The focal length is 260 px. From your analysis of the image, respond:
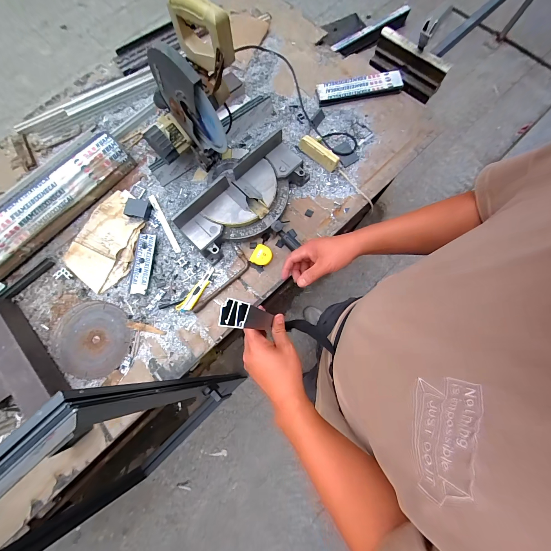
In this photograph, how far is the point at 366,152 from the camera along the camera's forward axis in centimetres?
100.5

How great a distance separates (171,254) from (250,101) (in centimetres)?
67.8

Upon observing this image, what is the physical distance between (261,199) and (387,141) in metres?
0.58

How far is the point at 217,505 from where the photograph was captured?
1305 millimetres

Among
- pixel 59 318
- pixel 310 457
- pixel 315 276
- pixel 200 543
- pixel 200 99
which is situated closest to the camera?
pixel 310 457

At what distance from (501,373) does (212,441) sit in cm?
150.1

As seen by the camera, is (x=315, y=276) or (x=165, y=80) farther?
(x=165, y=80)

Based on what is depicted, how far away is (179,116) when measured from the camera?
2.324 feet

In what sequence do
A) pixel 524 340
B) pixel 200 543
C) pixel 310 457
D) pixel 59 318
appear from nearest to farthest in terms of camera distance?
pixel 524 340 → pixel 310 457 → pixel 59 318 → pixel 200 543

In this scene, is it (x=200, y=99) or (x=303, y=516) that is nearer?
(x=200, y=99)

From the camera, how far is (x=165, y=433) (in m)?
1.33

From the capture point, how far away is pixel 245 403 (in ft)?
4.66

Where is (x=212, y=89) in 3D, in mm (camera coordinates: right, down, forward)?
(-152, -449, 624)

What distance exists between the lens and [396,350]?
330 millimetres

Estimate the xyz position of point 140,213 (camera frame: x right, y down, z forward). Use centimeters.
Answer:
(-46.9, -21.6, 90.0)

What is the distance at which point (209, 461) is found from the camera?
52.62 inches

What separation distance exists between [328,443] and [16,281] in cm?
112.3

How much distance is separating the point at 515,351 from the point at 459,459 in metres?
0.09

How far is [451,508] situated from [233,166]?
91.8cm

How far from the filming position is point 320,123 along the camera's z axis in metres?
1.02

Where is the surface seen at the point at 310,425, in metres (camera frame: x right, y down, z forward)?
(0.051, 0.215, 0.372)

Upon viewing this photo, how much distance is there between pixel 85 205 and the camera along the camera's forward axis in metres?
0.92
